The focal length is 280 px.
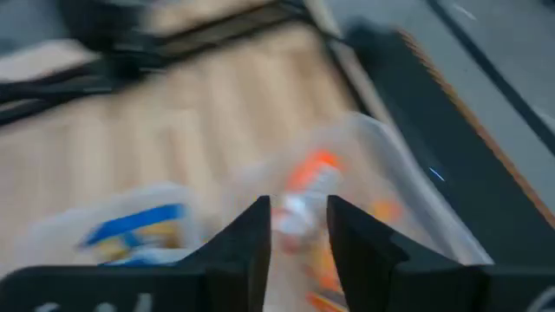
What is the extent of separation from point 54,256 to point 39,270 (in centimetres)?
35.9

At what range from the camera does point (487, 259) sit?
1.183 feet

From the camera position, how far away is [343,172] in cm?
42.9

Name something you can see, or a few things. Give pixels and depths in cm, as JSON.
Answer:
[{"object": "orange packets", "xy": [303, 187], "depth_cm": 31.4}]

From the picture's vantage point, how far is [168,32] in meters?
0.565

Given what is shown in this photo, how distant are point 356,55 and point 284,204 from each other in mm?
335

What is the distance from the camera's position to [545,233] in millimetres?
370

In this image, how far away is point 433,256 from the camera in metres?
0.063

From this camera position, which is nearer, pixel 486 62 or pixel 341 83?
pixel 341 83

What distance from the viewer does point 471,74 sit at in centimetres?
145.2

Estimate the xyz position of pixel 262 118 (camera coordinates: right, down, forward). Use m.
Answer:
(-0.022, -0.068, 0.480)

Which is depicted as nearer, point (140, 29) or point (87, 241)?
point (87, 241)

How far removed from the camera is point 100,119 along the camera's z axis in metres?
0.518

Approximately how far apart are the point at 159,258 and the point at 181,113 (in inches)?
11.10

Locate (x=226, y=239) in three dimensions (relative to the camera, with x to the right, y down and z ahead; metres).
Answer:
(-0.012, 0.020, 0.070)

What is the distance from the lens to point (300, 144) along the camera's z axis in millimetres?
455

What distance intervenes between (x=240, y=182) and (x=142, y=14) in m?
0.444

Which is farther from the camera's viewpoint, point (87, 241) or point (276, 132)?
point (276, 132)
